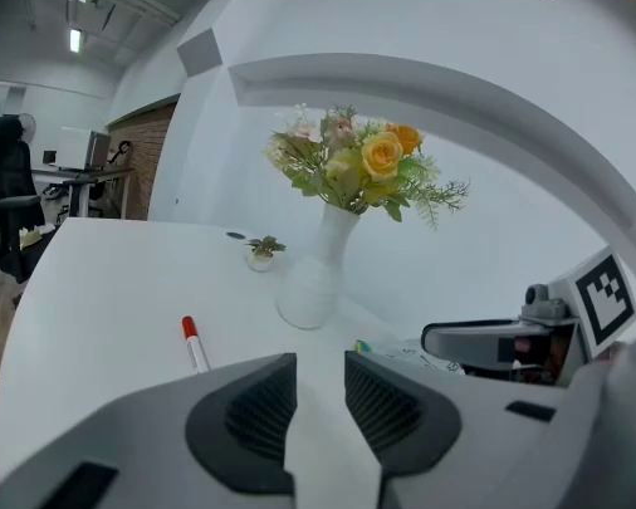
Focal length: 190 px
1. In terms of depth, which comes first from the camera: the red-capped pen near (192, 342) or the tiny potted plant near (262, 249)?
The red-capped pen
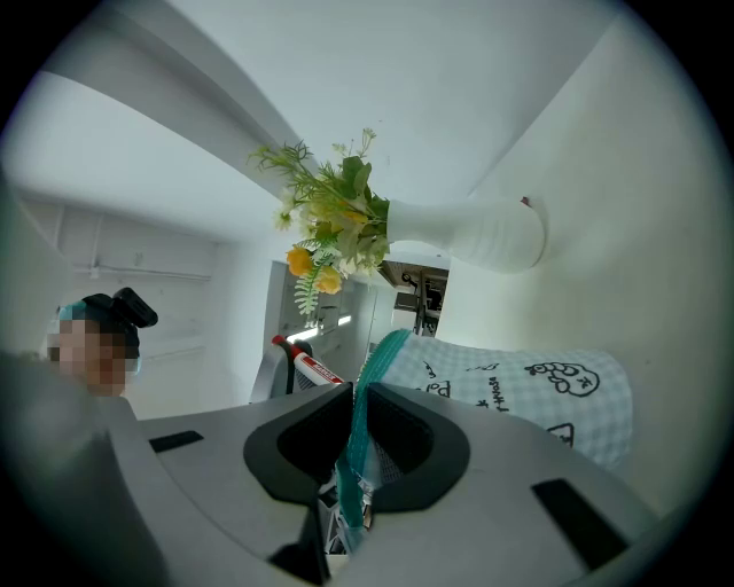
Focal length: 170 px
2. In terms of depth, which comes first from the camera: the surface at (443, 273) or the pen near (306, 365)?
The pen near (306, 365)
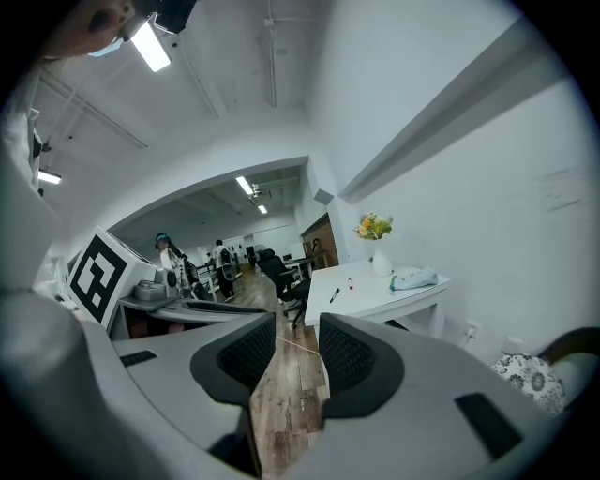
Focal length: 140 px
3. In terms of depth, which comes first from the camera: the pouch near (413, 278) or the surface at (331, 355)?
The surface at (331, 355)
